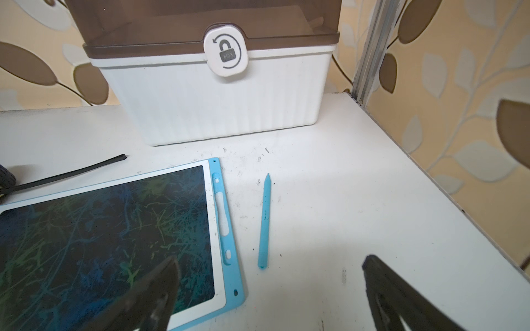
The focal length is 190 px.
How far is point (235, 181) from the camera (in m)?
0.257
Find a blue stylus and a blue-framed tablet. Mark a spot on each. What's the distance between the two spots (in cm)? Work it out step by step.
Blue stylus: at (264, 236), depth ~ 19.8 cm
Blue-framed tablet: at (83, 239), depth ~ 19.6 cm
Difference in the image plane ~ 19.2 cm
Depth difference = 19.8 - 19.6 = 0.2 cm
Distance = sqrt(difference in the image plane**2 + depth difference**2) = sqrt(19.2**2 + 0.2**2) = 19.2 cm
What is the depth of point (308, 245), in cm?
19.2
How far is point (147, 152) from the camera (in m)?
0.304
